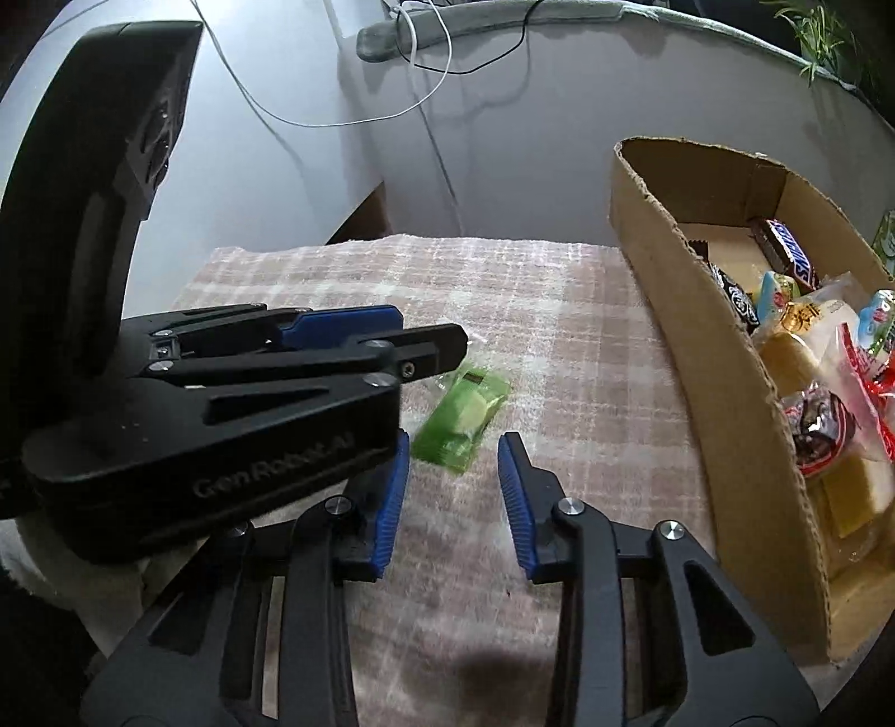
Estimate the camera-relative 3D coordinates of the small green snack packet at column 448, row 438. Units: inches. Axes: x right, y down, z forward. Answer: 0.0, 1.3, 5.2
